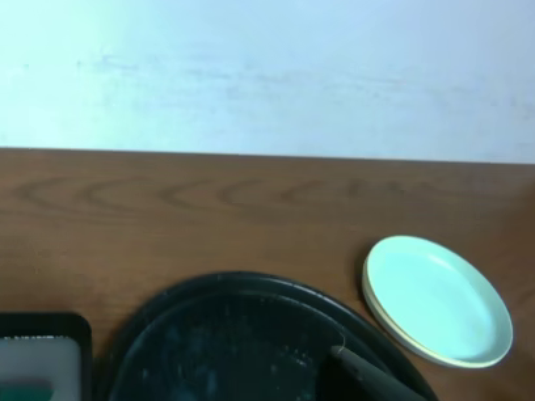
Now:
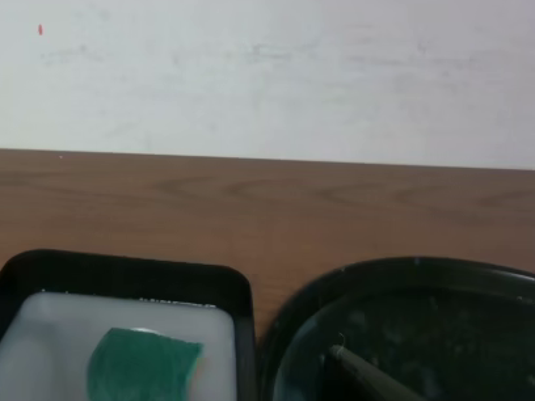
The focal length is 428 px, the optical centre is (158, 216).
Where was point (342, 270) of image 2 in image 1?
[165, 291]
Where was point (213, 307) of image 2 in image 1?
[64, 337]
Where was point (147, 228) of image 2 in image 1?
[7, 249]
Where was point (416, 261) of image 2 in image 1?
[219, 275]
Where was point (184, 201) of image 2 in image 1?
[40, 211]
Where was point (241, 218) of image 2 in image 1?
[92, 229]
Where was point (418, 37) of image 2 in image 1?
[246, 57]
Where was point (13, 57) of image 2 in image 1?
out of view
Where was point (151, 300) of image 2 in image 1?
[14, 336]
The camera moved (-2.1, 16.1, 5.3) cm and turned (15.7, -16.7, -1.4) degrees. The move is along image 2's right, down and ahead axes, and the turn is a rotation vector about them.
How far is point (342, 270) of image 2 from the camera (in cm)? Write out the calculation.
In image 1: (165, 291)
Lens distortion: small
With the camera's turn undone = (165, 291) rotated by (-15.7, 16.7, 1.4) degrees = (298, 432)
Shift in y = 432 − 270 = 162 px
Pixels from centre = 432 − 216 = 216 px
Depth = (focal length × move down − pixels from centre × move ahead) / shift = (428 × 16.1 − 216 × 5.3) / 162 = (6890.8 − 1144.8) / 162 = 5746 / 162 = 35.5 cm
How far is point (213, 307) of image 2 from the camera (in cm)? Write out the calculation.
In image 1: (64, 337)
Lens distortion: small
With the camera's turn undone = (64, 337) rotated by (-15.7, 16.7, 1.4) degrees = (183, 473)
Shift in y = 473 − 307 = 166 px
Pixels from centre = 473 − 216 = 257 px
Depth = (focal length × move down − pixels from centre × move ahead) / shift = (428 × 16.1 − 257 × 5.3) / 166 = (6890.8 − 1362.1) / 166 = 5528.7 / 166 = 33.3 cm
